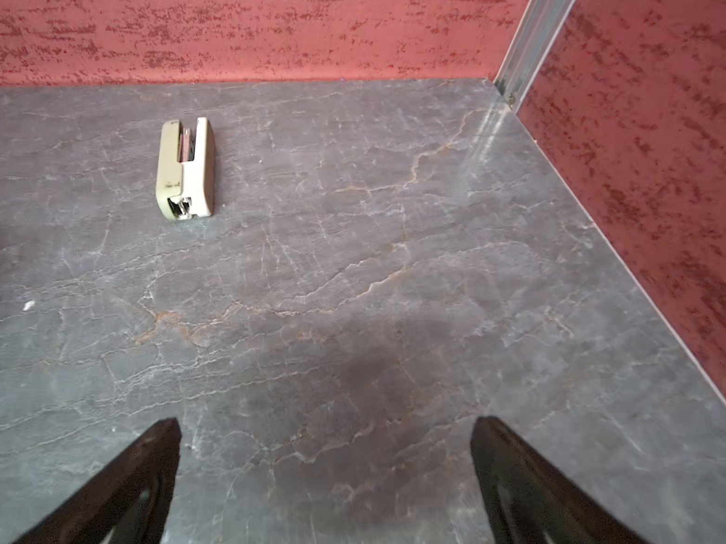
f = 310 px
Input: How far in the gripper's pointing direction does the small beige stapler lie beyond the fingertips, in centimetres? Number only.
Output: 20.1
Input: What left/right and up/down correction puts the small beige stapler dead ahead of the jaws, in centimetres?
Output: left 11.4 and up 4.0
